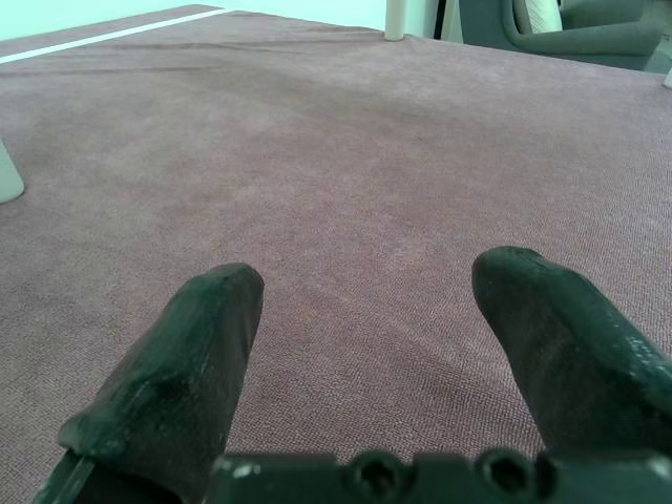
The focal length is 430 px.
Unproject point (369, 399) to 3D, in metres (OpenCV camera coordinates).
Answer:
(0.012, 0.060, 0.164)

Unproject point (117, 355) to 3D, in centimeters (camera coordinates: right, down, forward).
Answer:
(-9.3, 4.6, 17.8)

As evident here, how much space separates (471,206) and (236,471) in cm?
25.9

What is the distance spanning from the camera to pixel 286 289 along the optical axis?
0.21 m

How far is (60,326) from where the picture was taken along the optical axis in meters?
0.19

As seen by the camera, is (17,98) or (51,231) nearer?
(51,231)

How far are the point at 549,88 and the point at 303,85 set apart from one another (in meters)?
0.28

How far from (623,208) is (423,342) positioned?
191 millimetres

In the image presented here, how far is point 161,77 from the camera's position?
0.50 meters

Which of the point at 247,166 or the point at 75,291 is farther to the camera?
the point at 247,166

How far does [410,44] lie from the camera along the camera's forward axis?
25.64 inches

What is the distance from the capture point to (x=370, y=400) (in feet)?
0.54

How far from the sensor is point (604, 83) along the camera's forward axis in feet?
1.66

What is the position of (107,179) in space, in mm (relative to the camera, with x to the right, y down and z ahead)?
(-163, -47, 300)

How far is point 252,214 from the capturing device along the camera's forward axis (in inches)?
10.51

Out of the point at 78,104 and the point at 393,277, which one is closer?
the point at 393,277

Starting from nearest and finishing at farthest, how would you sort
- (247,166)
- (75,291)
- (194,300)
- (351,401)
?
1. (194,300)
2. (351,401)
3. (75,291)
4. (247,166)

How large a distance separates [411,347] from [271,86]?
1.248ft

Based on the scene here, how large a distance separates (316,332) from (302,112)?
0.28 meters

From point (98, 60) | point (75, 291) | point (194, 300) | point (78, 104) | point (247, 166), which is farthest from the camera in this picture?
point (98, 60)

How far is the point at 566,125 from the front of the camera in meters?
0.40

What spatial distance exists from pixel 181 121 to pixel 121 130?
51 millimetres

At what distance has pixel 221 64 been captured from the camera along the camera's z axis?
546 mm
